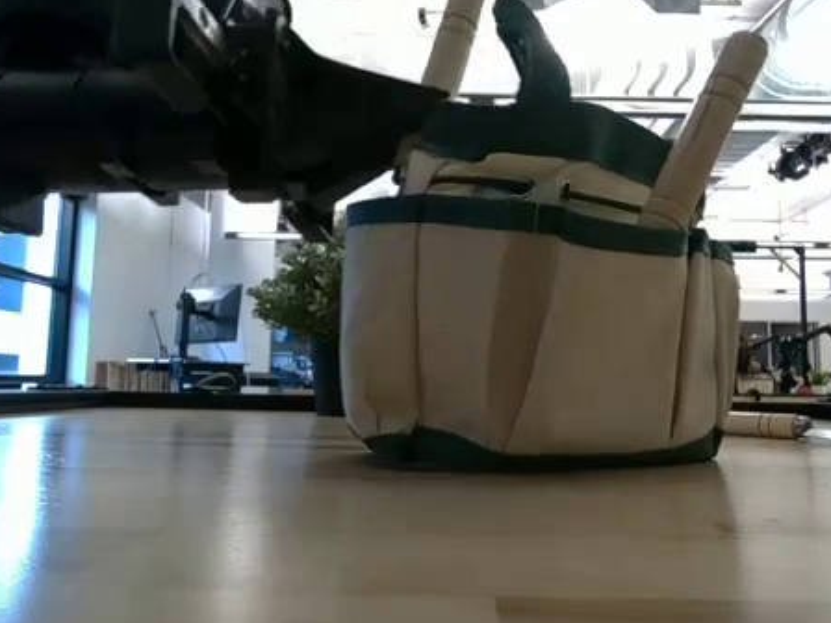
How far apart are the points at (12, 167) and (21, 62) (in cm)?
5.8
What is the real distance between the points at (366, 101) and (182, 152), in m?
0.081
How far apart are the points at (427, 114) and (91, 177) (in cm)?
15.1
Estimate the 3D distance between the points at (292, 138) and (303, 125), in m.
0.008
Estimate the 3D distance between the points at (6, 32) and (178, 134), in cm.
10.8
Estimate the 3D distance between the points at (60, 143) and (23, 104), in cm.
2.1
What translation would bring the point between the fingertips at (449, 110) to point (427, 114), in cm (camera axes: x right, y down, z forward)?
-0.9, 0.6, -1.2
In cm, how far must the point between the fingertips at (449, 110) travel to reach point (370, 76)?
3.7
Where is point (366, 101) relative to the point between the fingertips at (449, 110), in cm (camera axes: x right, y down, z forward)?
-3.4, 0.2, -1.6
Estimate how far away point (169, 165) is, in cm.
25.9
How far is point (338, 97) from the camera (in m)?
0.249
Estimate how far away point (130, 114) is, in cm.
24.9
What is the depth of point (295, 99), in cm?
25.0
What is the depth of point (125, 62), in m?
0.180
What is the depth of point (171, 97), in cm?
19.6
